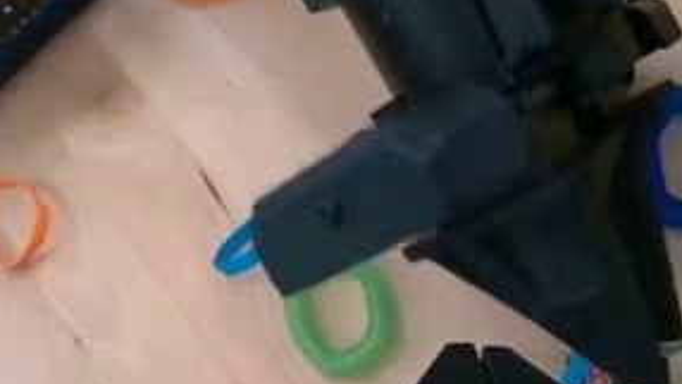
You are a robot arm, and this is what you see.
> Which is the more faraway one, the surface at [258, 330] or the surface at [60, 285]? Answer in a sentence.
Of the pair the surface at [258, 330] and the surface at [60, 285], the one farther out is the surface at [60, 285].
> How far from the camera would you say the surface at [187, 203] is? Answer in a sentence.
Measured from the camera, the surface at [187, 203] is 35.6 centimetres away.
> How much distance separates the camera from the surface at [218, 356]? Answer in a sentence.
The picture puts the surface at [218, 356] at a depth of 31.8 centimetres.
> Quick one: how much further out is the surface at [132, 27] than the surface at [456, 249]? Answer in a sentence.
Relative to the surface at [456, 249], the surface at [132, 27] is further back by 23.3 centimetres.
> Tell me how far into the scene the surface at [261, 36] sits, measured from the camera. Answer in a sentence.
Measured from the camera, the surface at [261, 36] is 37.9 centimetres away.
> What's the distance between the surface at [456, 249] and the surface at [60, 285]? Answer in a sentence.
The actual distance between the surface at [456, 249] and the surface at [60, 285] is close to 24.2 centimetres.
